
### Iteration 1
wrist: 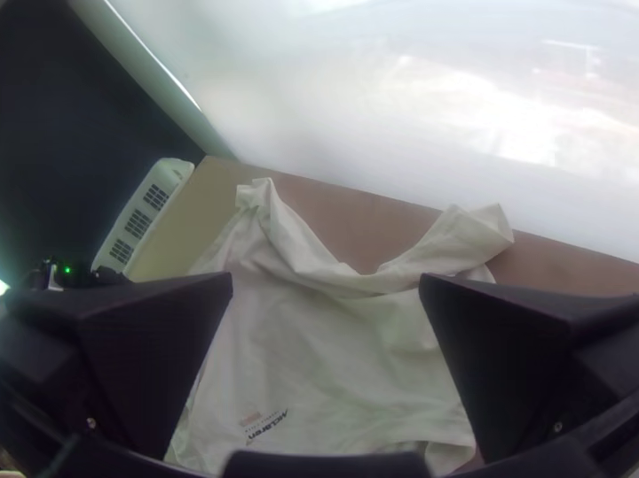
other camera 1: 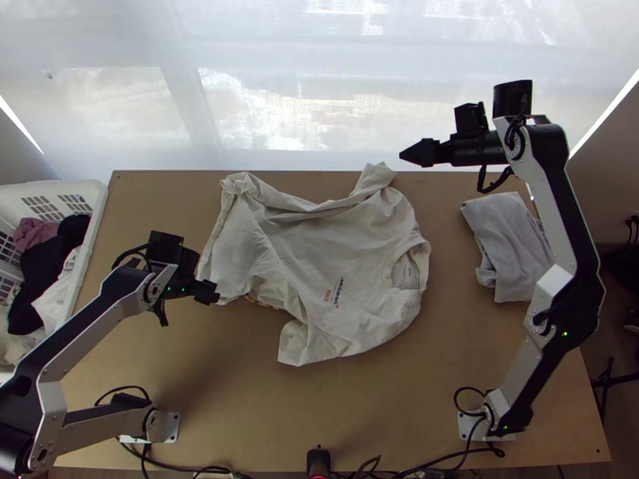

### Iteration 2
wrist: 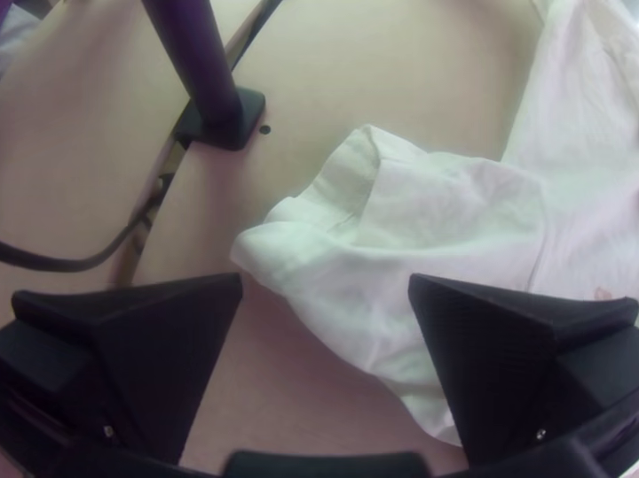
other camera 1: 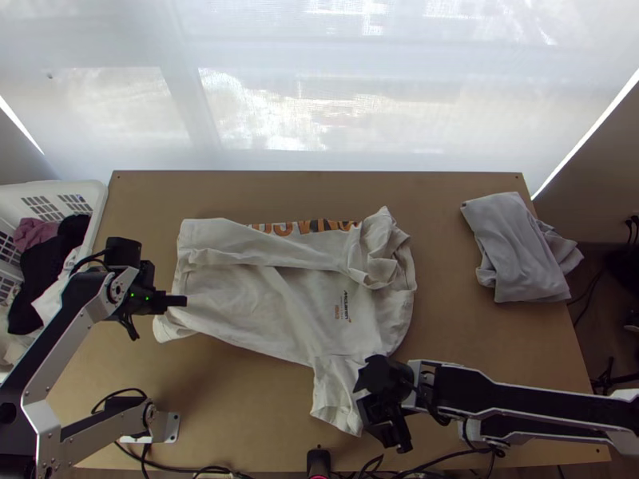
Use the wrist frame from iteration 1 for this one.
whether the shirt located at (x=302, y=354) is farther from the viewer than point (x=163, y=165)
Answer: No
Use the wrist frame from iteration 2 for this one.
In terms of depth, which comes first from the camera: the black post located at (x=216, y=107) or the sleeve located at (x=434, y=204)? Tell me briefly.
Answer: Pretty sure it's the sleeve.
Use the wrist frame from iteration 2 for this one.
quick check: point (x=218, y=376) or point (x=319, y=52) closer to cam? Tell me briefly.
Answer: Looks like point (x=218, y=376).
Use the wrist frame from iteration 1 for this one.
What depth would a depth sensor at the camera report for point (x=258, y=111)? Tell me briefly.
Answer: Somewhere near 88.1 centimetres.
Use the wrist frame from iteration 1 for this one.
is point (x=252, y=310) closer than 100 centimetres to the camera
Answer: Yes
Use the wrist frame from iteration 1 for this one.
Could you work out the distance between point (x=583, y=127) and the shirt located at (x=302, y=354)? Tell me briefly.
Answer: roughly 53.4 centimetres
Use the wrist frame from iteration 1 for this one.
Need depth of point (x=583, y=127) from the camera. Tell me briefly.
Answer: It's roughly 30.3 centimetres from the lens.
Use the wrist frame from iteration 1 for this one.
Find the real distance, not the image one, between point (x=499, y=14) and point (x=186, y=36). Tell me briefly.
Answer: They're about 82.9 centimetres apart.
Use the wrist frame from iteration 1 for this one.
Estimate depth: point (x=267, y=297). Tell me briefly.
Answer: 47.9 centimetres from the camera.
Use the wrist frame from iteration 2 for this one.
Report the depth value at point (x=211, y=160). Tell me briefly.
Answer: Somewhere near 18.0 centimetres.
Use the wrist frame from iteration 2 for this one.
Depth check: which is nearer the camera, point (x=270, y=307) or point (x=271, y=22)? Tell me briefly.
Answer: Point (x=270, y=307), by the look of it.
